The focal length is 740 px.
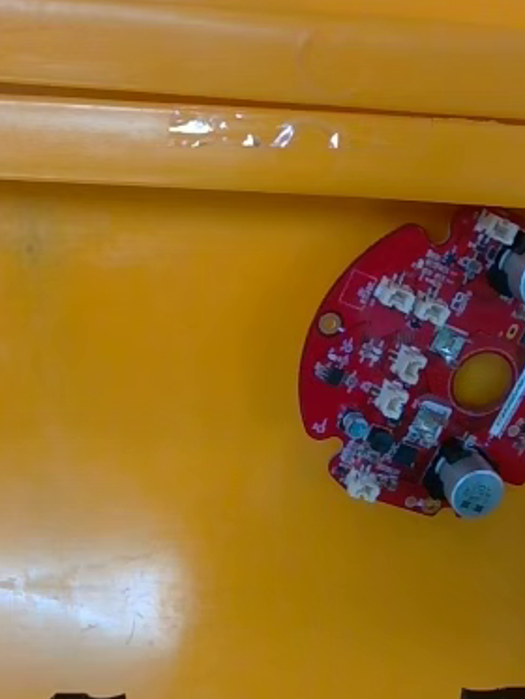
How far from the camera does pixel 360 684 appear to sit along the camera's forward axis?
253mm

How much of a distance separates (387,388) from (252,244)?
2.14 inches

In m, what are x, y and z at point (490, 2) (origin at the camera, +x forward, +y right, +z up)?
(0.184, 0.058, 0.087)

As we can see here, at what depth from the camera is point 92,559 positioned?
0.239 meters

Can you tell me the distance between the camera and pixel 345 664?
0.251 m

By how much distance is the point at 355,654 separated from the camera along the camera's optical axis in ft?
0.818

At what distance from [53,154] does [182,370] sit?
0.092m

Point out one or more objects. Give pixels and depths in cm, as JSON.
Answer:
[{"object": "circuit board", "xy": [464, 360], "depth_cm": 20.3}]

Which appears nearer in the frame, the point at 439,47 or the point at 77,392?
the point at 439,47

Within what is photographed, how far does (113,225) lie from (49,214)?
17 mm

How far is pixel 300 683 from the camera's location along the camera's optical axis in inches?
9.98

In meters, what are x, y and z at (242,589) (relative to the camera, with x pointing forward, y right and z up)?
(0.241, -0.006, -0.079)

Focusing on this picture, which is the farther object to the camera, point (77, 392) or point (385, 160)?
point (77, 392)

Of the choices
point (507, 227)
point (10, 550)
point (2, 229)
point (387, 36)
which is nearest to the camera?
point (387, 36)

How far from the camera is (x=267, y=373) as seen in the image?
0.712 ft

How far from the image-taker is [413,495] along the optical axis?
21.8 centimetres

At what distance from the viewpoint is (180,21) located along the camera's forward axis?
129 millimetres

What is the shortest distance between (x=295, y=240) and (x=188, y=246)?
0.030 meters
